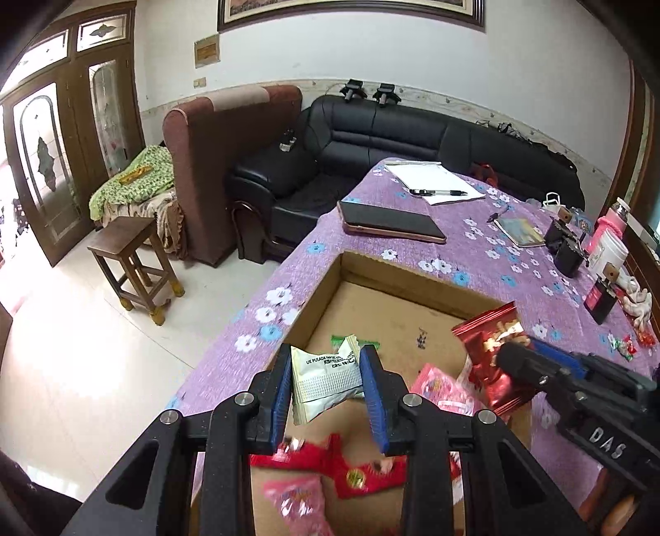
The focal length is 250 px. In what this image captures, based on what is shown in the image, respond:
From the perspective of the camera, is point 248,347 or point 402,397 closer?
point 402,397

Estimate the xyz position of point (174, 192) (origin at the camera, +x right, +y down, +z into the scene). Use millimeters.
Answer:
(-889, -537, 1226)

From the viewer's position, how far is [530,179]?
3.340 ft

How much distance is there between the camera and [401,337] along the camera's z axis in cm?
22.6

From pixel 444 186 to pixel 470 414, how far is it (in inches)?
18.82

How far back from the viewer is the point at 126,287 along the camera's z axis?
1155 mm

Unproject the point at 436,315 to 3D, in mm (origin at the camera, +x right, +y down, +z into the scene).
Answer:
(116, 33, 247)

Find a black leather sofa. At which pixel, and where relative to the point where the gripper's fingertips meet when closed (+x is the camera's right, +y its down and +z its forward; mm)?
(412,136), offset (473, -842, 1029)

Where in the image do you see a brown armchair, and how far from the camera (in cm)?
[218,136], 95.7 cm

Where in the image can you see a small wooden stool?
(132, 264)

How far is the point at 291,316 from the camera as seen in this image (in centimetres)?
23.2

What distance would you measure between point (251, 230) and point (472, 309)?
4.069ft

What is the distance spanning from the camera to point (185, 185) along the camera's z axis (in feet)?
3.292

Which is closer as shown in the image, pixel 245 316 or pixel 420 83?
pixel 245 316

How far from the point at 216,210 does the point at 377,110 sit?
1.053m

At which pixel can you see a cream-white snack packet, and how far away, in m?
(325, 381), 0.114 m

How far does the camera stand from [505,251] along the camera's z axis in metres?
0.346

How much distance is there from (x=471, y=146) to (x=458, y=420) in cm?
148.4

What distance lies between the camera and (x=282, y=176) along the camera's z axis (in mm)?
1128

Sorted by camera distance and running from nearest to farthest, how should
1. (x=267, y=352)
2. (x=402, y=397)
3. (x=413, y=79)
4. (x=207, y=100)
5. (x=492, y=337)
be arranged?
1. (x=402, y=397)
2. (x=492, y=337)
3. (x=267, y=352)
4. (x=207, y=100)
5. (x=413, y=79)

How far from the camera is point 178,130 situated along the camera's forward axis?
2.619ft
